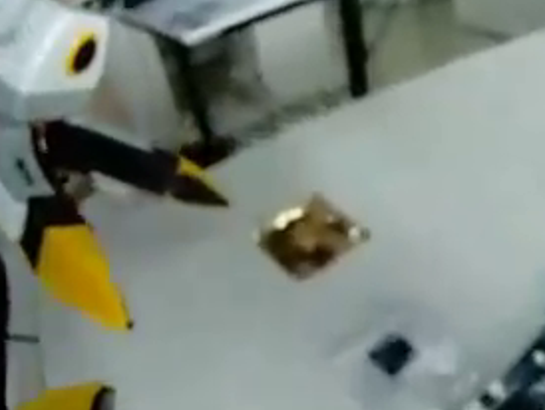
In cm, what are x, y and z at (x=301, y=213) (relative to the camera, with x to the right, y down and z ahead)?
(2.2, 0.7, 31.8)

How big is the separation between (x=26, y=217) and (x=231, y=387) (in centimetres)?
13.9

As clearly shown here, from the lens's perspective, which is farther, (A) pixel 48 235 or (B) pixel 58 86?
(B) pixel 58 86

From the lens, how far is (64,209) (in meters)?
0.17

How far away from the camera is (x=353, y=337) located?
0.23 metres

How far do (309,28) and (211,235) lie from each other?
5.070 ft

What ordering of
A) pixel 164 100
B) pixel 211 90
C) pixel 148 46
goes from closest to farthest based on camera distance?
pixel 148 46 → pixel 164 100 → pixel 211 90

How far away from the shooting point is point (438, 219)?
0.28m

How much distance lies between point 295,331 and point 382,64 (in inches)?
87.57

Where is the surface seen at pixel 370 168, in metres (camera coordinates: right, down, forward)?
(0.082, -0.031, 0.345)

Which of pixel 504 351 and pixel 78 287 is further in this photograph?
pixel 504 351

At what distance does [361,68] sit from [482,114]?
0.35m

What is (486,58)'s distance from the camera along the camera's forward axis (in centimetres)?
48.3

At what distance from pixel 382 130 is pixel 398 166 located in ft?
0.20

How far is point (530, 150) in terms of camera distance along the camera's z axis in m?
0.32

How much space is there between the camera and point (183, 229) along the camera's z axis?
1.110 feet

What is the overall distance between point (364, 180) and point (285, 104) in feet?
4.96

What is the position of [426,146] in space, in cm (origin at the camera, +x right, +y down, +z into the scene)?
(13.5, -5.2, 35.3)

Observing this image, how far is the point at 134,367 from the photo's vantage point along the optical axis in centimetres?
24.5

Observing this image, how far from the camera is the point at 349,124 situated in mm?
410

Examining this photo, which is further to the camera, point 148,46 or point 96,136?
point 148,46

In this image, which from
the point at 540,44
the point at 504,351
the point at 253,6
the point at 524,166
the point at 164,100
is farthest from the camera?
the point at 164,100

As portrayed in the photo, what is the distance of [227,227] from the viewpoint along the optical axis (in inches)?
12.93
